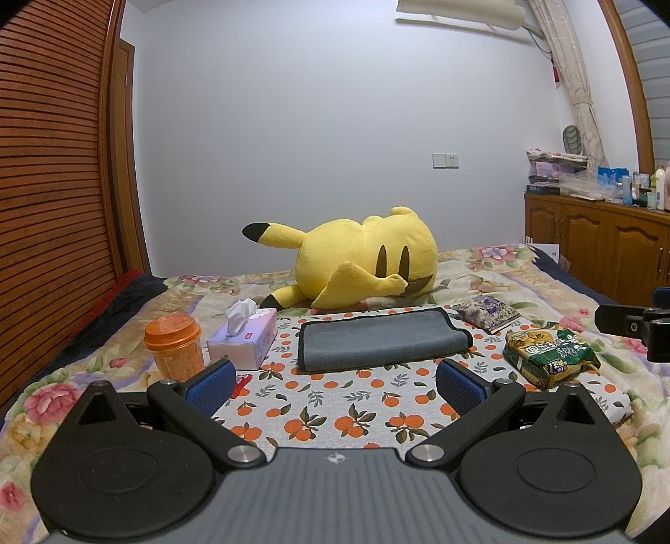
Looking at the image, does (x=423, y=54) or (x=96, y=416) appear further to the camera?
(x=423, y=54)

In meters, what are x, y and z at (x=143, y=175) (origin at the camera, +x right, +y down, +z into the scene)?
(-1.304, -0.761, 1.685)

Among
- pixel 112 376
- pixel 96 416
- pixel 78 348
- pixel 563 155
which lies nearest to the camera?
pixel 96 416

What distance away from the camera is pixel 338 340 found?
1.895 feet

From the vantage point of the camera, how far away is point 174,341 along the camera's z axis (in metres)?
0.352

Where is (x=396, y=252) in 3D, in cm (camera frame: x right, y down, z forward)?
(15.0, -9.6, 78.9)

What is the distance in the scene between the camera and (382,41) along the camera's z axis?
1487 mm

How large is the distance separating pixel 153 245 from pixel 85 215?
127.0 cm

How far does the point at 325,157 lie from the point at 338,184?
188 millimetres

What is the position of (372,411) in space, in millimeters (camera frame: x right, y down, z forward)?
(45, 163, 394)

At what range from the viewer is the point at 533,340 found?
17.23 inches

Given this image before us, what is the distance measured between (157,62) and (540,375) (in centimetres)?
250.9

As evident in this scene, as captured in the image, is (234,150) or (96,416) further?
(234,150)

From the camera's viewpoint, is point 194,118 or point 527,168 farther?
point 527,168

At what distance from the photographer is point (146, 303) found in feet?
2.626

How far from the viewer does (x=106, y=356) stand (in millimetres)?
530

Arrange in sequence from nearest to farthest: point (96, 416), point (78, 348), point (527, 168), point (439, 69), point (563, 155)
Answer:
point (96, 416)
point (78, 348)
point (563, 155)
point (439, 69)
point (527, 168)

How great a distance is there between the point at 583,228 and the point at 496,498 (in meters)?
1.805

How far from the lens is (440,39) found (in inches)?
58.00

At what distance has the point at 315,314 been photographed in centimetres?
78.4

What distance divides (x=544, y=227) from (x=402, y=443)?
1.884 meters

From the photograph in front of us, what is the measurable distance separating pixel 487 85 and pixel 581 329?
5.995 feet

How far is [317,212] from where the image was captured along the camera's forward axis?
5.977 ft
